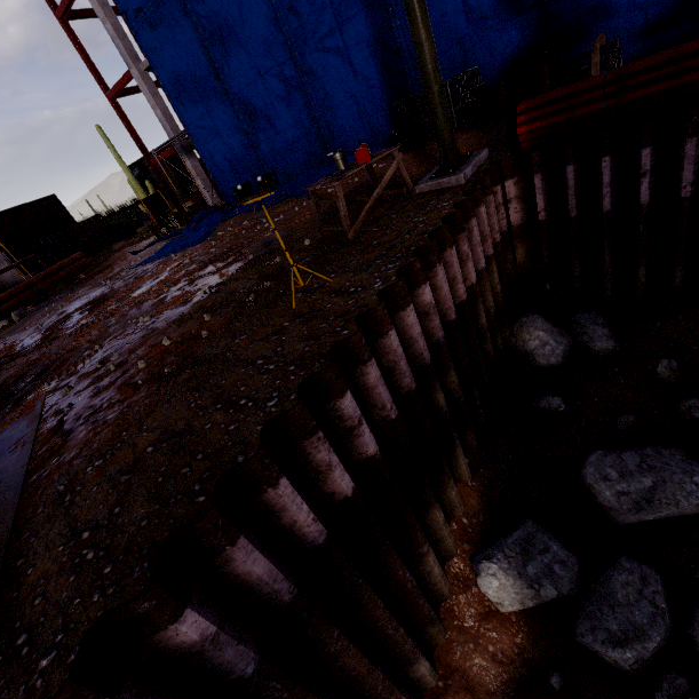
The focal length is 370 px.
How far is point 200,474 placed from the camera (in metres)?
2.88

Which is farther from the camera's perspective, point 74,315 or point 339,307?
point 74,315

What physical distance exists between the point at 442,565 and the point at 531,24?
12996mm

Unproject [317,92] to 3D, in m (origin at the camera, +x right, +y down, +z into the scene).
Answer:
(-1.20, -9.68, 13.65)

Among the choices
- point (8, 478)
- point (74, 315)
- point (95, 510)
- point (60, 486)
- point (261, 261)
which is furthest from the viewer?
point (74, 315)

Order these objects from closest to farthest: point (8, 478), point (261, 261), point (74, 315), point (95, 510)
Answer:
point (95, 510), point (8, 478), point (261, 261), point (74, 315)

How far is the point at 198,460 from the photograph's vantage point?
302cm

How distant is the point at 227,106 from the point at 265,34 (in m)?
3.81

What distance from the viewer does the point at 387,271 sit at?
4.57 meters

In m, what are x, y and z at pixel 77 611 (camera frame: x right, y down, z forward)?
(-1.65, 1.59, 2.25)

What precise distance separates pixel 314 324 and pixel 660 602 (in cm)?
552

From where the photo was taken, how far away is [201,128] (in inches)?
697

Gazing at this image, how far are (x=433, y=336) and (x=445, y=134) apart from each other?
4.17 meters

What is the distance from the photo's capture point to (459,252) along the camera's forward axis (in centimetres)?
564

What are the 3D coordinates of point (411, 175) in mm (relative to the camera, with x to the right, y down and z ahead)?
(1415, -3985, 8318)

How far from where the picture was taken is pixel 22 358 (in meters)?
8.90

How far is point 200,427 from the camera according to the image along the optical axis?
337cm

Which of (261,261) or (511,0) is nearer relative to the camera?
(261,261)

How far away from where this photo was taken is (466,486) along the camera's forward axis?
240 inches

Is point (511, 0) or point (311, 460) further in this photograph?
point (511, 0)

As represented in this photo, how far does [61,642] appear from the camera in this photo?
2135 mm

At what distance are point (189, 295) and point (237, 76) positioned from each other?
501 inches

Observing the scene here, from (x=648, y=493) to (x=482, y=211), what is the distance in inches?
190
